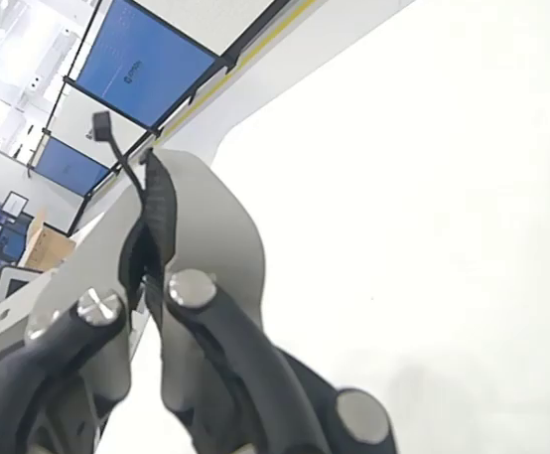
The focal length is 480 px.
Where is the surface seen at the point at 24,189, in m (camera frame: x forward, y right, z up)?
(4.895, -2.988, 0.461)

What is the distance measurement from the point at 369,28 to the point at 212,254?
1959 millimetres

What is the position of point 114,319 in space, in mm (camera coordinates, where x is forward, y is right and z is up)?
(82, -30, -17)

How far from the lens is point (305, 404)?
75 millimetres

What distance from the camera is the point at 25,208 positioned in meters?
4.918

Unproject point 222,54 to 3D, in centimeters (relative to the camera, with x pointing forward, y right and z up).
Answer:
(306.6, -34.9, 121.7)

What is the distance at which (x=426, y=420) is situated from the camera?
10.73 inches

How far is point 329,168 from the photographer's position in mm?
455

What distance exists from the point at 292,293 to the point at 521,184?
0.184 meters

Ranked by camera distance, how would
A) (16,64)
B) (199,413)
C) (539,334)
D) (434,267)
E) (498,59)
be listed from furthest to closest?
1. (16,64)
2. (498,59)
3. (434,267)
4. (539,334)
5. (199,413)

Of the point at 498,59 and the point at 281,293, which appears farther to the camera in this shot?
the point at 281,293

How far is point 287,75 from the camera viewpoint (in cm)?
227.3

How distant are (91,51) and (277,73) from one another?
1832 millimetres

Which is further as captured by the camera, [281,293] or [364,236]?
[281,293]

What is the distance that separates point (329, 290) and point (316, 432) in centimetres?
30.9

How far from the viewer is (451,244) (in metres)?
0.313

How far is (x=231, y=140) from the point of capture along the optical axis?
2.300 feet

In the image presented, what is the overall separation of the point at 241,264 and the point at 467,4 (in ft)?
1.282

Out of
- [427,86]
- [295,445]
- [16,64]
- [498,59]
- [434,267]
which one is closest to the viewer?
[295,445]

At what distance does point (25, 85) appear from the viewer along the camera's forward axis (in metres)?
5.381

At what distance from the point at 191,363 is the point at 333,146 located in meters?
0.401

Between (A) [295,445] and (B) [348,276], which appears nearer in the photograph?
(A) [295,445]

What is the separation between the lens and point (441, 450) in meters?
0.260
